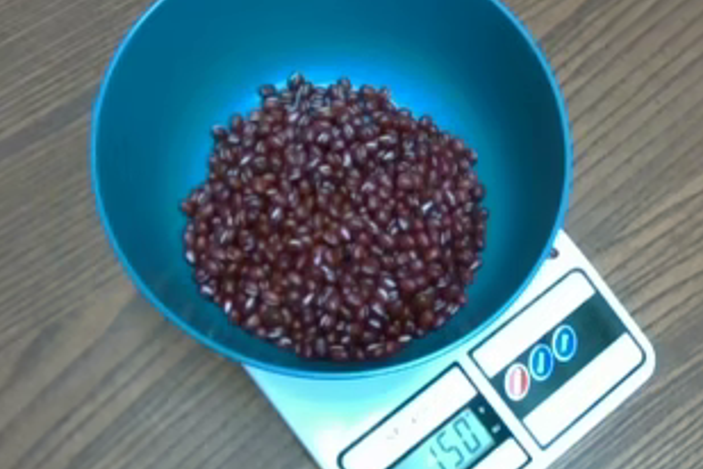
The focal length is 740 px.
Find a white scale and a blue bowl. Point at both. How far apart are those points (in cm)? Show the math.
White scale: pixel (437, 435), depth ~ 32.3 cm
Blue bowl: pixel (319, 5), depth ~ 30.1 cm
Gap in the image plane ~ 18.5 cm
Depth gap = 32.3 - 30.1 = 2.2 cm
Distance = sqrt(gap in the image plane**2 + depth gap**2) = sqrt(18.5**2 + 2.2**2) = 18.6 cm
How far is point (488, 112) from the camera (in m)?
0.315
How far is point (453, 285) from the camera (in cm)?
30.2
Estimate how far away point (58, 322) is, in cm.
33.3
